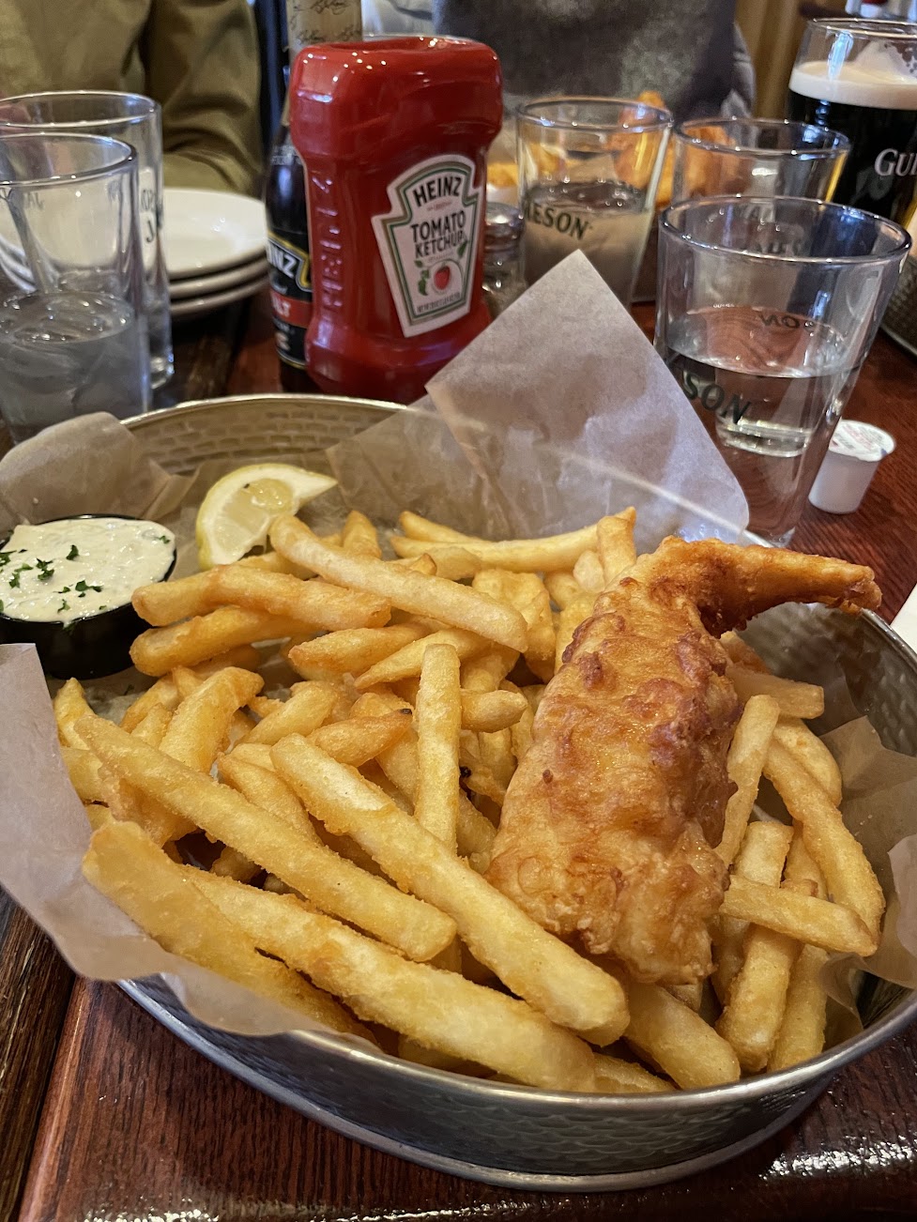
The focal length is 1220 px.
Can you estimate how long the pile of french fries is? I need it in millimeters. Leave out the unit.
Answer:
222
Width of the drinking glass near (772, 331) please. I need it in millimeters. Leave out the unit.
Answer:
83
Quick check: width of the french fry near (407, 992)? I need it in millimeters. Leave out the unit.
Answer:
16
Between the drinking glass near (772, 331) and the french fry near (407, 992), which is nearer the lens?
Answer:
french fry
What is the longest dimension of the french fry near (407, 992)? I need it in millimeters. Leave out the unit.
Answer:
103
